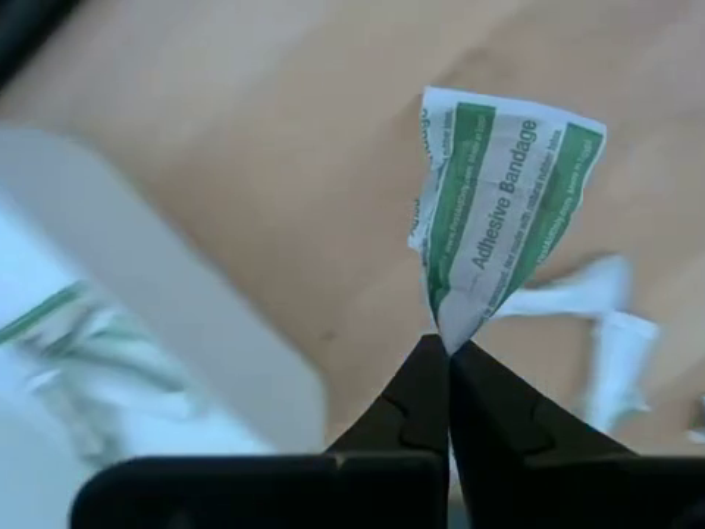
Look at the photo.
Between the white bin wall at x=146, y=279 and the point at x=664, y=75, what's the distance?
21.9 cm
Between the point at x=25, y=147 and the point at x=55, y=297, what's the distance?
7.5 cm
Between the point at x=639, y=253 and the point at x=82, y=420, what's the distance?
27.7 cm
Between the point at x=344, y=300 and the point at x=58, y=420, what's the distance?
15.1 cm
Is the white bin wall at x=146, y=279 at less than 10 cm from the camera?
No
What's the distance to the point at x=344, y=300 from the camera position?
23.0 cm
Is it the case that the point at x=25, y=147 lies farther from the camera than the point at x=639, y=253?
No
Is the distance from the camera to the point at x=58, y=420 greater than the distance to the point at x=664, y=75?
Yes
